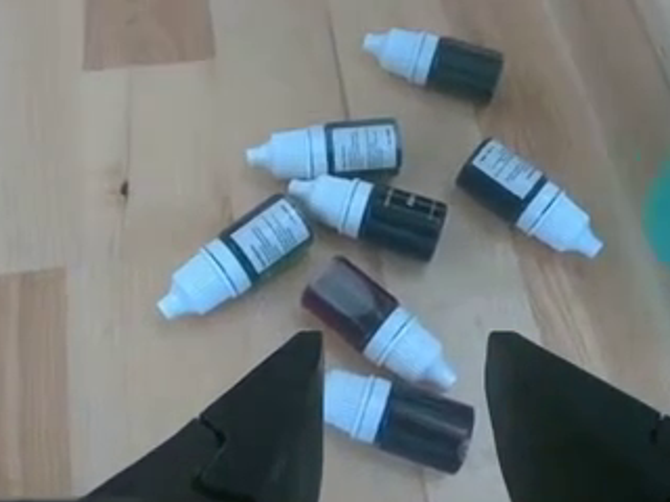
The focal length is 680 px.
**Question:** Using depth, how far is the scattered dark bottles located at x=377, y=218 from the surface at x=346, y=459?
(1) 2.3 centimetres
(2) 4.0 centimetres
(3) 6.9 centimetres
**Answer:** 3

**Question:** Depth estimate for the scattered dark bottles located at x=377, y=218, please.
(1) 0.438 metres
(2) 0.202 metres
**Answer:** 2

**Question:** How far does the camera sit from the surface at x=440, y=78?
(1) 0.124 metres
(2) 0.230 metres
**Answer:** 2

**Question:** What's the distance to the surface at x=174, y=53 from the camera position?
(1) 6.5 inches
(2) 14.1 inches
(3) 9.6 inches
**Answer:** 3

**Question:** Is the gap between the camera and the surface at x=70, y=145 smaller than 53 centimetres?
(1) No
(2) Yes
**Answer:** 2

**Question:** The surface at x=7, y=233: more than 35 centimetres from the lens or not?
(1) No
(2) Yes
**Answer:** 1

